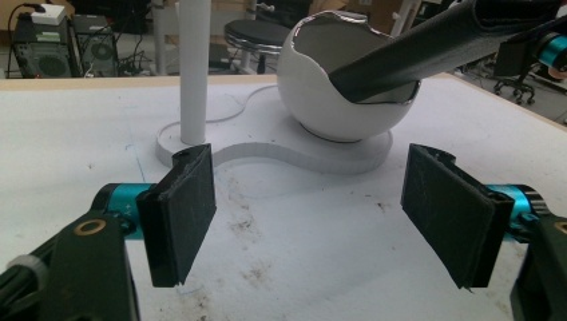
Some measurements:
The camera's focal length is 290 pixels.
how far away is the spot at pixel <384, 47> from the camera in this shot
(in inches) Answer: 8.0 in.
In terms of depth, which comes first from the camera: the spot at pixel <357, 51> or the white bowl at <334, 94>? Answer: The white bowl at <334, 94>.
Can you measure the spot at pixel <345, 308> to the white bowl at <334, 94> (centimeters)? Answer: 15.6 cm.
